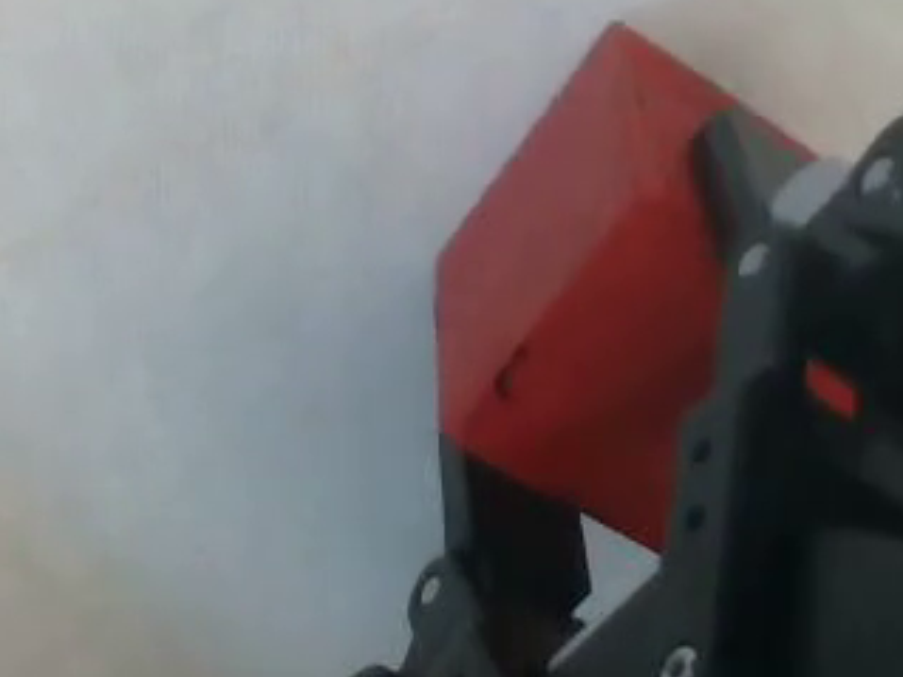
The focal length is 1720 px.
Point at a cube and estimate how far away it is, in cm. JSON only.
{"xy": [576, 324], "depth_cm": 23.1}
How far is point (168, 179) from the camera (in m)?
0.275
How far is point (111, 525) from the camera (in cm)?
32.2
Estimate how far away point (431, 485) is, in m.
0.316
